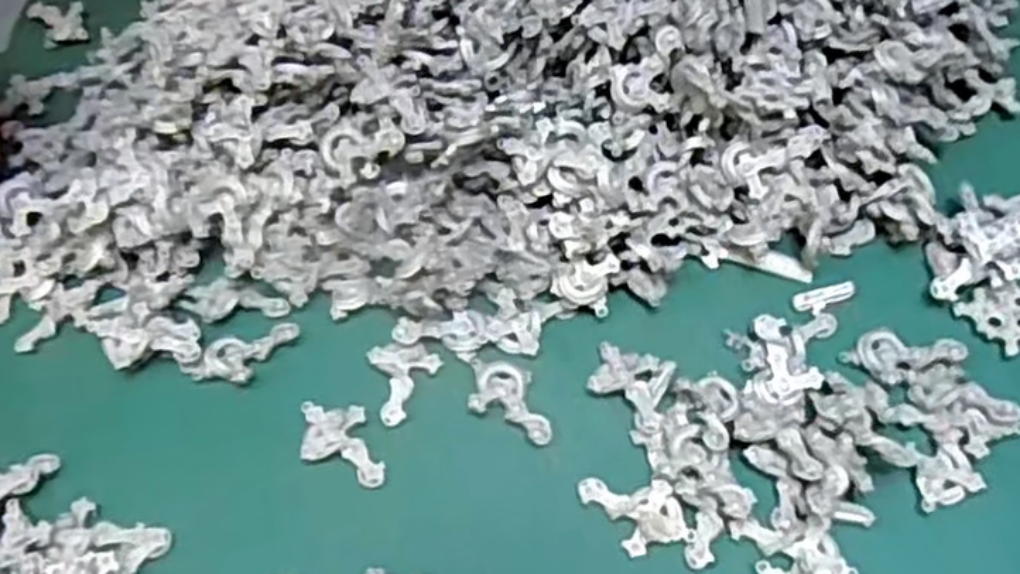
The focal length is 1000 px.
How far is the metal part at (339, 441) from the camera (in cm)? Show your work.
Endpoints: (362, 406), (362, 486)
Real size: about 3.6 cm
Apparent size = 486 - 406 = 80 px
Depth = focal length * real size / apparent size = 1000 * 3.6 / 80 = 45.0 cm
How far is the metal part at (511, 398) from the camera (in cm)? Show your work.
Endpoints: (471, 394), (552, 437)
Real size: about 4.2 cm
Apparent size = sqrt((552 - 471)^2 + (437 - 394)^2) = 92 px
Depth = focal length * real size / apparent size = 1000 * 4.2 / 92 = 45.7 cm
